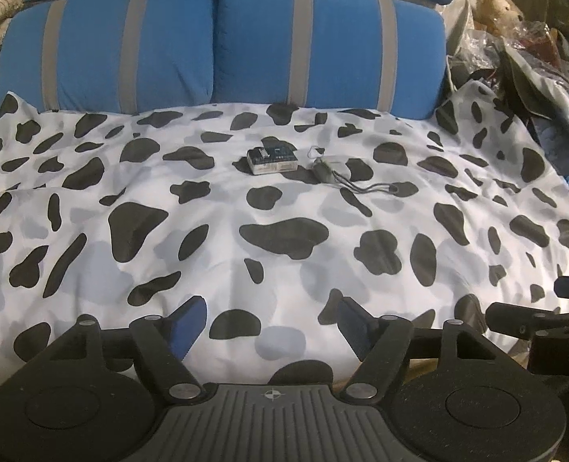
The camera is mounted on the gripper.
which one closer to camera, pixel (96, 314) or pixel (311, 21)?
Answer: Pixel (96, 314) is nearer.
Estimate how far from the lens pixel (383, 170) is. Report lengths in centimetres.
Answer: The camera is 49.5cm from pixel (383, 170).
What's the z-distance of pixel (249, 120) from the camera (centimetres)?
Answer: 58.5cm, roughly.
